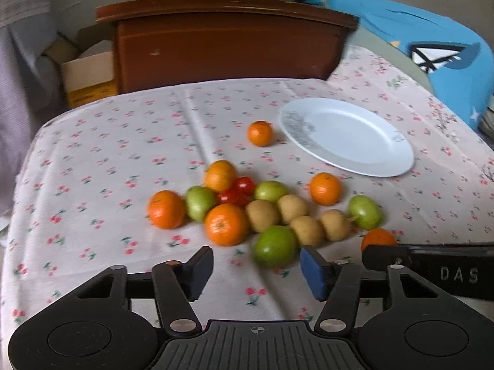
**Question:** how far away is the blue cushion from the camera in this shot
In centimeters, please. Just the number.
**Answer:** 28.2

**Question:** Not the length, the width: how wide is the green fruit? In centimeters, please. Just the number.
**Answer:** 3.5

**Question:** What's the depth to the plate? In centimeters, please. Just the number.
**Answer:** 34.4

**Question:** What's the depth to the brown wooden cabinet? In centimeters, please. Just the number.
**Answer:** 38.6

